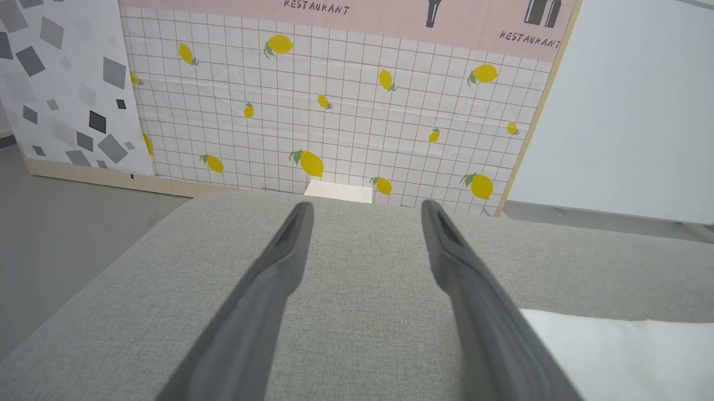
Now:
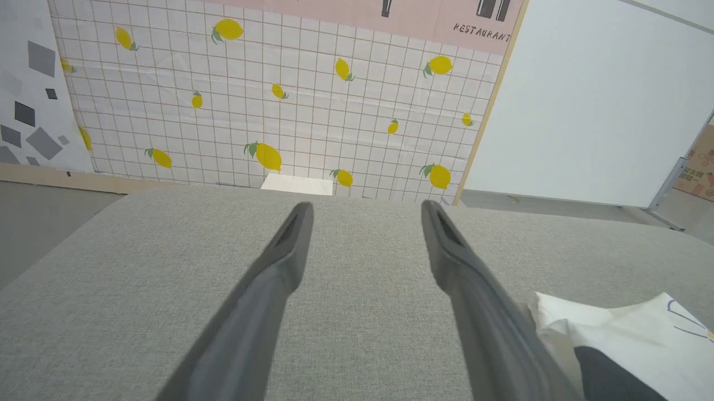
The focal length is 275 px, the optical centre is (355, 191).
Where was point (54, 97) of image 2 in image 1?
[124, 107]
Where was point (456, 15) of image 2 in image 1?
[502, 23]
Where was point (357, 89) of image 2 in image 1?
[399, 99]
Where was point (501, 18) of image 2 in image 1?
[550, 24]
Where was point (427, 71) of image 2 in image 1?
[471, 80]
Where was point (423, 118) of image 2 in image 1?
[465, 127]
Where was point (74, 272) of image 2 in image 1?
[156, 267]
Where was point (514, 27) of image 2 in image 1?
[564, 33]
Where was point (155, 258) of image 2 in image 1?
[224, 257]
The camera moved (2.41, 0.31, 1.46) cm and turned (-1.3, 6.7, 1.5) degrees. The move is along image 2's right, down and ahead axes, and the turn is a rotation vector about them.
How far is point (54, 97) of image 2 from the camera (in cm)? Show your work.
Match in image 1: (124, 107)
Lens distortion: too large to triangulate
Depth by eye ≈ 76.7 cm
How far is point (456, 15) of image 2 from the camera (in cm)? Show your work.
Match in image 1: (502, 23)
Lens distortion: small
With the camera's turn undone = (502, 23) rotated by (1.3, -6.7, -1.5) degrees = (460, 20)
Disparity in y = 20 - 15 = 5 px, too small to triangulate
Depth by eye ≈ 74.8 cm
